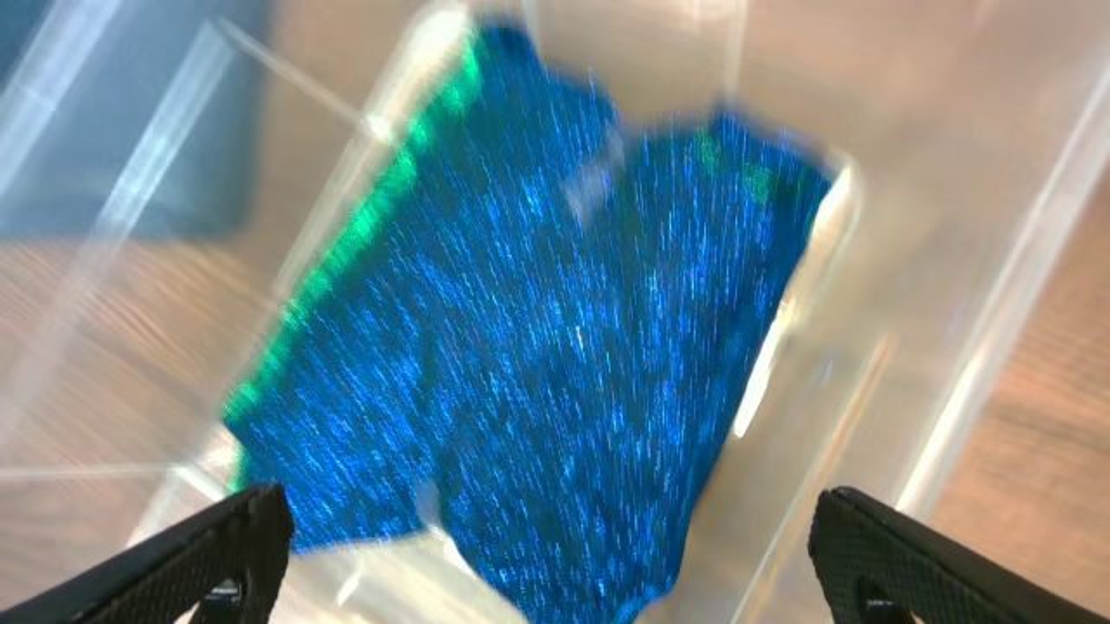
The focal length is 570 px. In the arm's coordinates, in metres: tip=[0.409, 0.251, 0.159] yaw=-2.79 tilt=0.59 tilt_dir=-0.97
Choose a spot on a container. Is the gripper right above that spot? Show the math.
Container: at (946, 89)
Spot straight below the gripper: (603, 446)
Error right in the image ≈ 0.151 m
Error up in the image ≈ 0.156 m
Image right, in the arm's axes = (cos(yaw), sin(yaw)) = (cos(-2.79), sin(-2.79)) = (-0.939, -0.344)
Image up, in the arm's axes = (-sin(yaw), cos(yaw)) = (0.344, -0.939)
Move = error right × image right + error up × image up = 0.151 × (-0.939, -0.344) + 0.156 × (0.344, -0.939) = (-0.088, -0.198) m
Target = tip + move = (0.409, 0.251) + (-0.088, -0.198) = (0.321, 0.053) m
Distance to move = √((-0.088)² + (-0.198)²) = 0.217 m
Lined up (within 0.02 m)? 0.217 ≥ 0.02, so no
